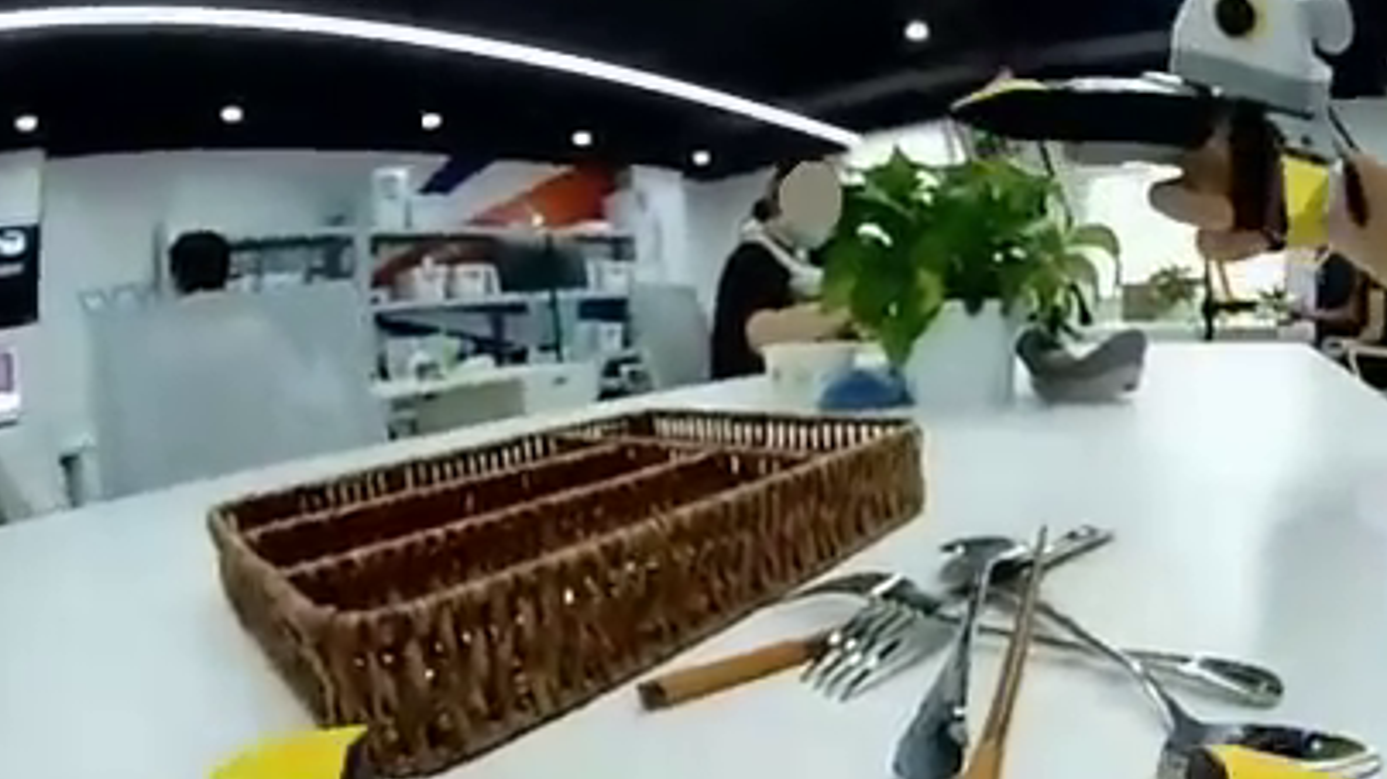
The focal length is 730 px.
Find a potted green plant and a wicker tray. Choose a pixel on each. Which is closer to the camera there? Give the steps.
Potted green plant: at (945, 255), depth: about 76.2 cm
Wicker tray: at (451, 598), depth: about 18.2 cm
Depths: 18.2 < 76.2
Closer: wicker tray
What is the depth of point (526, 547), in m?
0.30
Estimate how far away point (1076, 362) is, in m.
0.79
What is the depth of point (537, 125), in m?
4.84
